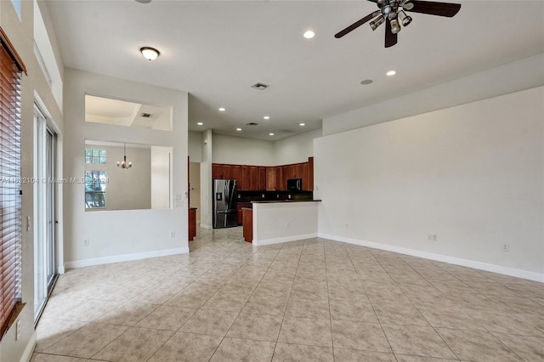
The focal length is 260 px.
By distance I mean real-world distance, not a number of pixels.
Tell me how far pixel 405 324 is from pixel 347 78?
3.97m

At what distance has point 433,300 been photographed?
3088mm

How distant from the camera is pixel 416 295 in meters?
3.23

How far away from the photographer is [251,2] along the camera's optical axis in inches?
111

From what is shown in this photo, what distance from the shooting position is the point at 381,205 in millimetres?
5770

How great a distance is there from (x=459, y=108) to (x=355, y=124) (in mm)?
2323

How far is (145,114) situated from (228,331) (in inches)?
219

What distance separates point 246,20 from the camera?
3119mm

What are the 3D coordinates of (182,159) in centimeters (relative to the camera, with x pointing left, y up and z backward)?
(184, 45, -534)

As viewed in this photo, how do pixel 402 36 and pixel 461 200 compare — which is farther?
pixel 461 200

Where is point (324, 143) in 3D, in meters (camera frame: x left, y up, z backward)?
(-1.42, 1.03, -7.05)

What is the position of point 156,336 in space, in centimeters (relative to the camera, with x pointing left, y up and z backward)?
(104, -141, -235)

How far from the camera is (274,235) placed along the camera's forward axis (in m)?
6.38

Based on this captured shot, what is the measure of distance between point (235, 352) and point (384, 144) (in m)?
5.02

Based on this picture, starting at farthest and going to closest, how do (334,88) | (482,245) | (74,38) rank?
(334,88)
(482,245)
(74,38)

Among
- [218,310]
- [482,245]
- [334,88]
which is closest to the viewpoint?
[218,310]

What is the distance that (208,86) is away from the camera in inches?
201

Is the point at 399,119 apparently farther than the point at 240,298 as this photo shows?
Yes

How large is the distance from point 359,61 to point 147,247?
5.00 meters

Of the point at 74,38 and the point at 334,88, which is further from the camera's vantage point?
the point at 334,88

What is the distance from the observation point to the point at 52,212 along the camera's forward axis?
12.8 feet

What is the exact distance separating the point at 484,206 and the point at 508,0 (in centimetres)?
294

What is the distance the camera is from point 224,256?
516cm
